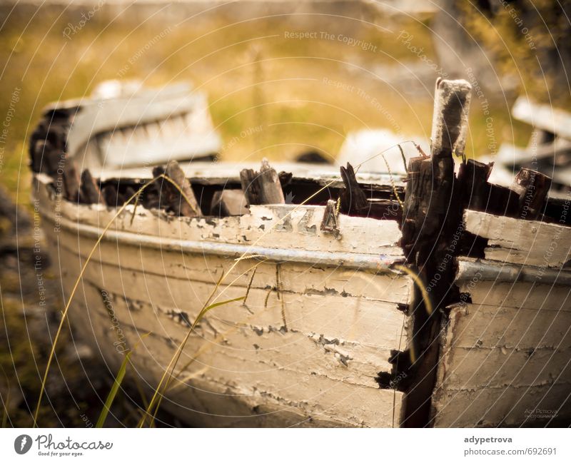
Tell me how far into the scene the wooden stake at x=432, y=235 sits, measured from the camera. Use m. Return JSON. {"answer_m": 1.51}
